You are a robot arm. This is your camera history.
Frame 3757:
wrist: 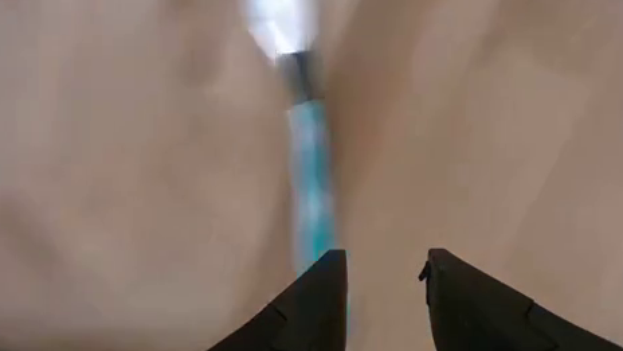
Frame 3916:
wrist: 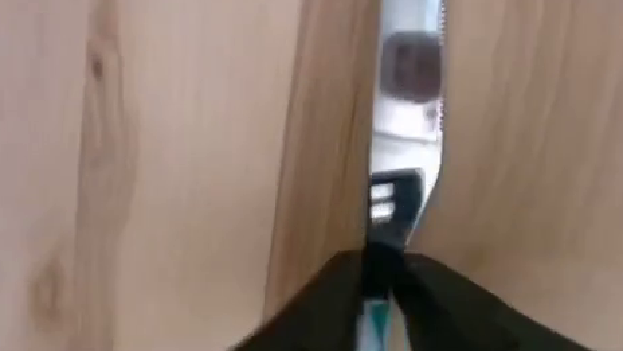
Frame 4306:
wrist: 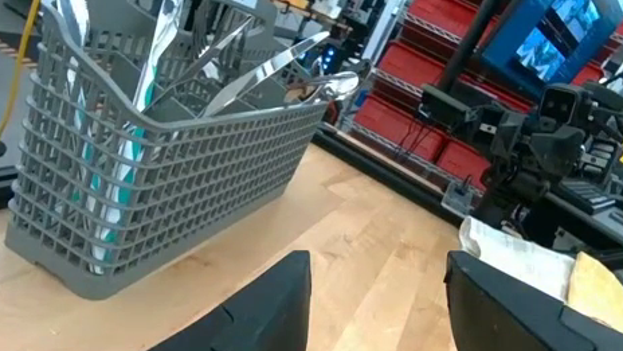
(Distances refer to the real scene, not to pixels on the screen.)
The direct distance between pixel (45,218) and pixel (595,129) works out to 62.0 centimeters.
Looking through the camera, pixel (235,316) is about 7.1 centimeters away.
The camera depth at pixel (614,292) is 58.8 centimeters.
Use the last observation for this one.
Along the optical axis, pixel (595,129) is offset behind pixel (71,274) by 27.9 centimeters.
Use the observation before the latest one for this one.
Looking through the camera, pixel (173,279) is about 8.6 centimeters away.
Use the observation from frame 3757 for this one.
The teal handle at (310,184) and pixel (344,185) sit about 1.2 centimeters from each other.
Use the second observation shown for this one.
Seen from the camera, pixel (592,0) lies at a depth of 7.7 centimeters.
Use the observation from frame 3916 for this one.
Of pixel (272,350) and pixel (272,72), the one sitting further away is pixel (272,72).
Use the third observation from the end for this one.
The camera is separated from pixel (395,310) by 17.2 centimeters.
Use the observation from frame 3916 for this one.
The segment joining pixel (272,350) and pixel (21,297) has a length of 6.6 centimeters.
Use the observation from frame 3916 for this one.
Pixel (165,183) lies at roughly 8.5 centimeters from the camera.
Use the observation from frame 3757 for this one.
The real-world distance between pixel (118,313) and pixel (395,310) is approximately 10.7 centimeters.
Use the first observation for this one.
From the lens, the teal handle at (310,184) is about 15.9 centimeters away.
